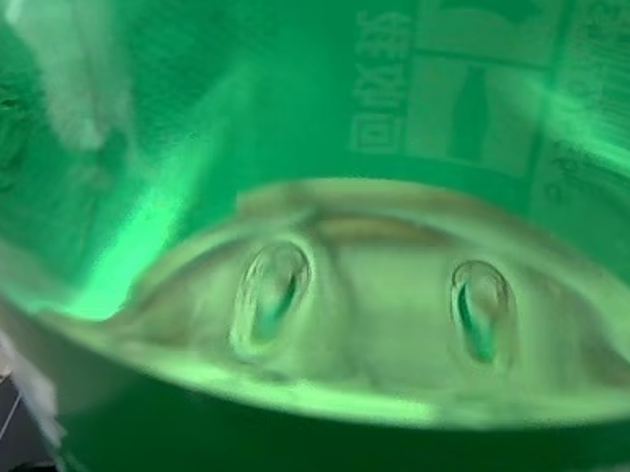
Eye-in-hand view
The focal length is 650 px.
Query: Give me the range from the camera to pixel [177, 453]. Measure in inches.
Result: 1.9 in, roughly.
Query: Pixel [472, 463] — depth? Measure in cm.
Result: Roughly 4.2 cm.
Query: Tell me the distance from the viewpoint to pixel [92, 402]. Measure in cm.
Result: 5.4 cm.
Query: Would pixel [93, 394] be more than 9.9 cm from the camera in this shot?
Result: nope
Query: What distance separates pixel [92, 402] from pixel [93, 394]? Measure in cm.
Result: Roughly 0.2 cm in a straight line.
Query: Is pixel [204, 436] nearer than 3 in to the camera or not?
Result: yep
